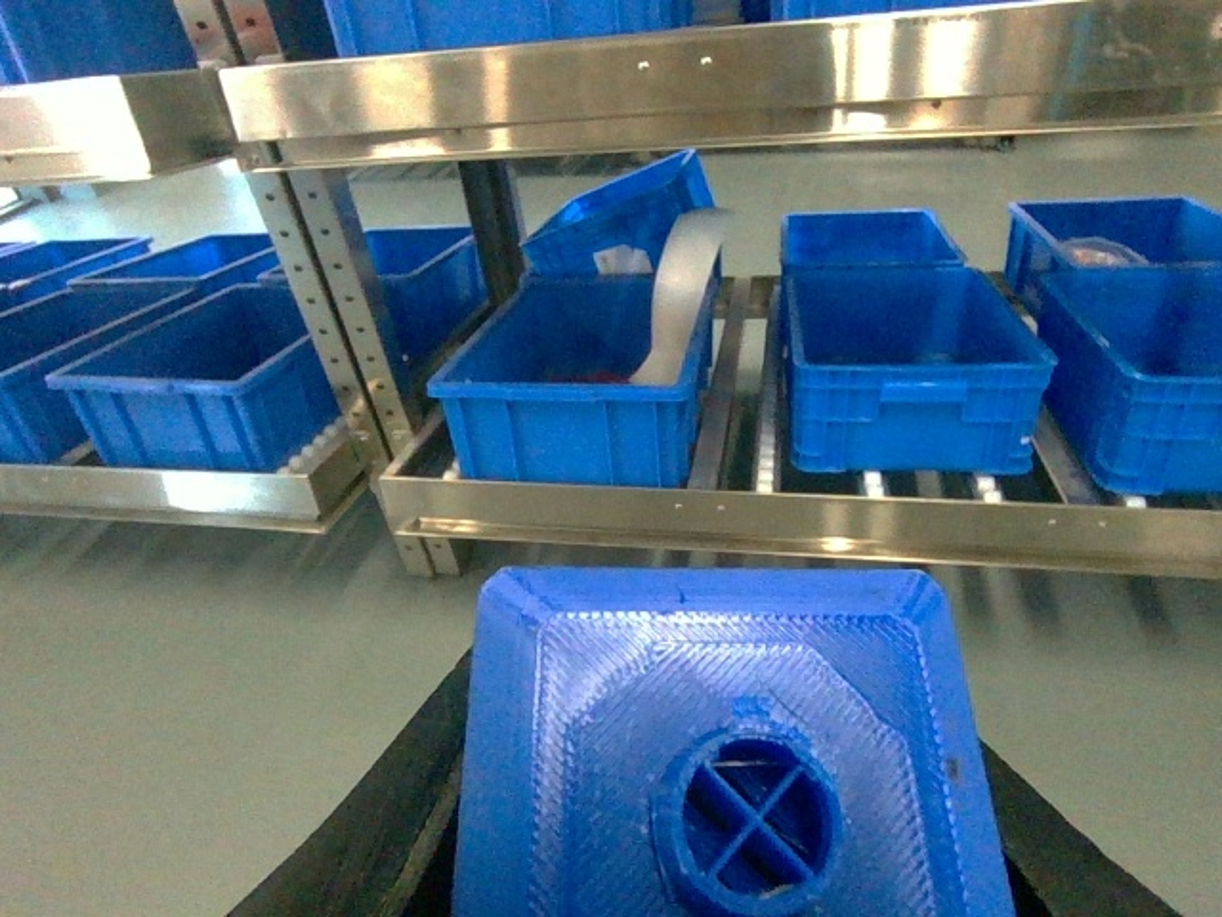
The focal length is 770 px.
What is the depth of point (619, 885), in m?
0.062
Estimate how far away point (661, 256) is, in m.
1.442
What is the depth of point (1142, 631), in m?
1.234
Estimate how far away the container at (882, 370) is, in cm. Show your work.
Physical span ≈ 32.6 cm
Endpoints: (789, 370), (1051, 370)
Apparent span = 1051 - 789 = 262 px
Depth = focal length * physical span / apparent span = 770 * 32.6 / 262 = 95.8 cm
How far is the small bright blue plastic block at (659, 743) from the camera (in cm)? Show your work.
Physical span ≈ 4.5 cm
Endpoints: (466, 743), (976, 743)
Apparent span = 976 - 466 = 510 px
Depth = focal length * physical span / apparent span = 770 * 4.5 / 510 = 6.8 cm
